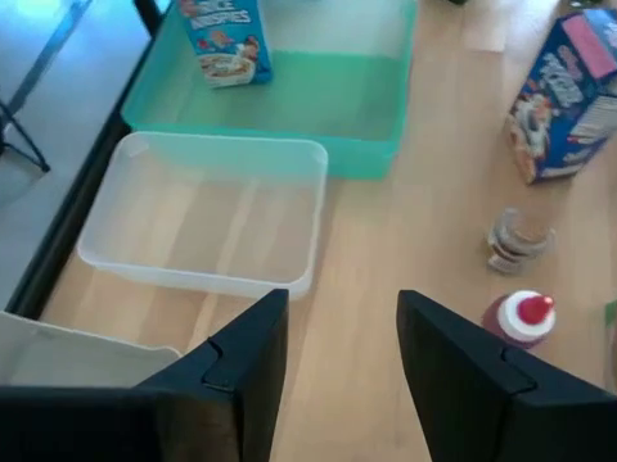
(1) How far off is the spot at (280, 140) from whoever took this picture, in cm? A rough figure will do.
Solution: Roughly 34 cm from the viewpoint.
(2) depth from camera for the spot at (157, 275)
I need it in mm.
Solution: Around 320 mm.
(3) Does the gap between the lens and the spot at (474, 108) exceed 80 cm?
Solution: No
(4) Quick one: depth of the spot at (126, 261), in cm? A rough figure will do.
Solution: I'd estimate 38 cm.
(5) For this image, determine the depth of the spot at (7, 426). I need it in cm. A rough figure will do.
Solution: The spot at (7, 426) sits about 3 cm away.
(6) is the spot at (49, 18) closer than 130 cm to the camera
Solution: No
